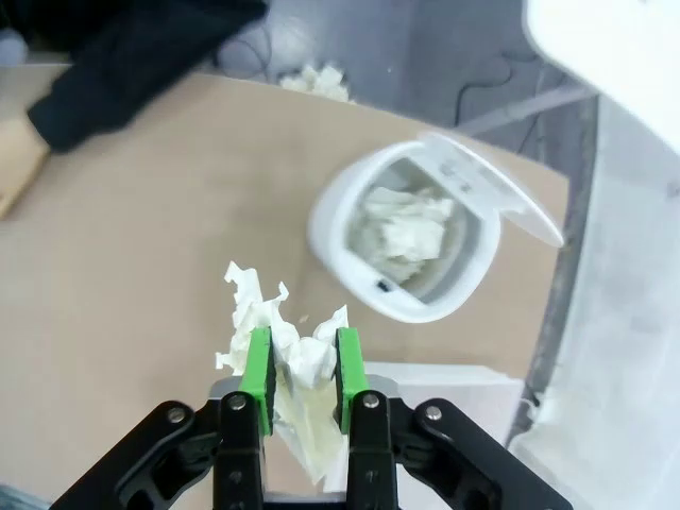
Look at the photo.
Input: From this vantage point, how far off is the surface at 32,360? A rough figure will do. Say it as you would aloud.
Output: thirty-five centimetres
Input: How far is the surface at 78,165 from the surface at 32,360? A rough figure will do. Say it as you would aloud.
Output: twenty-four centimetres
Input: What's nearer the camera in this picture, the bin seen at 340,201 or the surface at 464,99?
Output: the bin seen at 340,201
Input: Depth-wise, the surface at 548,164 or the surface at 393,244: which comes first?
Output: the surface at 393,244
